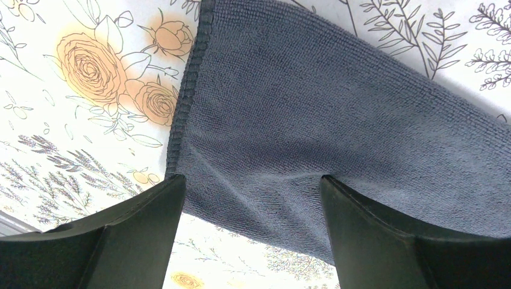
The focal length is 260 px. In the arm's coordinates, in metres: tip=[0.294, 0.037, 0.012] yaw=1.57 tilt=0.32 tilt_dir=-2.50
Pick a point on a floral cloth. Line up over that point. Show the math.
Floral cloth: at (94, 52)
Going straight down, the gripper lands at: (253, 177)
Gap right in the picture ≈ -0.087 m
Gap up in the picture ≈ 0.065 m
Picture right, in the arm's axes = (cos(yaw), sin(yaw)) = (cos(1.57), sin(1.57)) = (0.001, 1.000)
Picture up, in the arm's axes = (-sin(yaw), cos(yaw)) = (-1.000, 0.001)
Move = gap right * picture right + gap up * picture up = -0.087 * (0.001, 1.000) + 0.065 * (-1.000, 0.001) = (-0.065, -0.087) m
Goal = tip + move = (0.294, 0.037) + (-0.065, -0.087) = (0.229, -0.050) m
Length of the move = sqrt((-0.065)^2 + (-0.087)^2) = 0.109 m
Lined up already (within 0.02 m)? 0.109 >= 0.02, so no
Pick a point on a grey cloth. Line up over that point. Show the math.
Grey cloth: at (311, 108)
Going straight down, the gripper lands at: (253, 177)
Gap right in the picture ≈ 0.027 m
Gap up in the picture ≈ 0.045 m
Picture right, in the arm's axes = (cos(yaw), sin(yaw)) = (cos(1.57), sin(1.57)) = (0.001, 1.000)
Picture up, in the arm's axes = (-sin(yaw), cos(yaw)) = (-1.000, 0.001)
Move = gap right * picture right + gap up * picture up = 0.027 * (0.001, 1.000) + 0.045 * (-1.000, 0.001) = (-0.045, 0.027) m
Goal = tip + move = (0.294, 0.037) + (-0.045, 0.027) = (0.249, 0.064) m
Length of the move = sqrt((-0.045)^2 + 0.027^2) = 0.052 m
Lined up already (within 0.02 m)? 0.052 >= 0.02, so no
